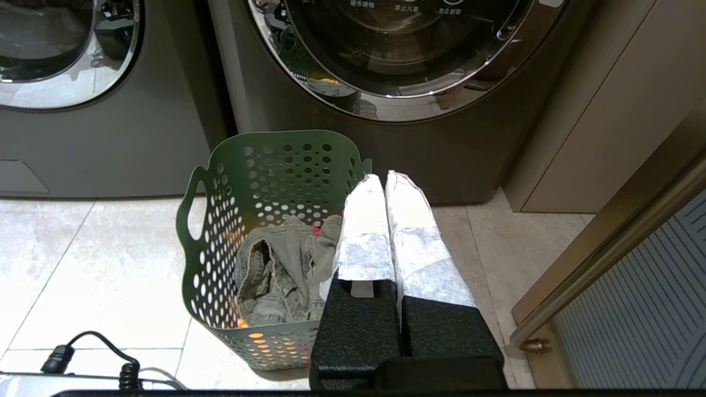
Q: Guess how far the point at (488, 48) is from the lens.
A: About 24.8 inches
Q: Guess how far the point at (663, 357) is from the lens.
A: About 18.8 inches
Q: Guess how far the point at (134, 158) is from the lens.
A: About 33.2 inches
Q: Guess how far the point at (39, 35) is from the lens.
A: About 23.9 inches
